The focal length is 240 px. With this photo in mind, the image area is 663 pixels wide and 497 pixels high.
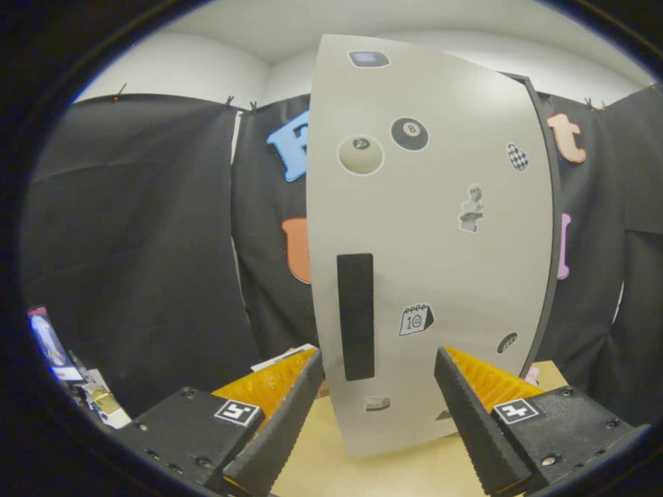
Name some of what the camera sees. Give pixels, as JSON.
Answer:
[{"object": "light wooden desk", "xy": [372, 478]}, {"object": "shoe cabinet door", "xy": [432, 232]}]

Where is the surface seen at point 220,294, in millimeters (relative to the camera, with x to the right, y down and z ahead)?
(-509, 224, 982)

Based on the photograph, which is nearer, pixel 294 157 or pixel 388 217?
pixel 388 217

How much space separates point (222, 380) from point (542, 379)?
54.55 inches

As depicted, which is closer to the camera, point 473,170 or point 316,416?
point 473,170

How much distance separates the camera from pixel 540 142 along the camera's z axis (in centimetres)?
23.1

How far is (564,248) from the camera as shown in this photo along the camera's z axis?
58.1 centimetres

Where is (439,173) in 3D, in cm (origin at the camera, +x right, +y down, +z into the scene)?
(11.5, -9.7, 23.2)

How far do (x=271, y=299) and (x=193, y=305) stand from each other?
367mm

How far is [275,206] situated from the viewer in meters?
1.03

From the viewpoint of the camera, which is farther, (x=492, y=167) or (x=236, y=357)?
(x=236, y=357)

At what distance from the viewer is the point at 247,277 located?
109.0cm

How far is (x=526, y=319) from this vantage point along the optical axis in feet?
0.89

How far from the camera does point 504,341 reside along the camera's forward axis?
272mm

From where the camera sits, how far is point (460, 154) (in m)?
0.23

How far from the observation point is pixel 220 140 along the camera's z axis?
960mm

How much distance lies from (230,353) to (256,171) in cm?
98.5

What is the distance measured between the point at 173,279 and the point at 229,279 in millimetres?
271
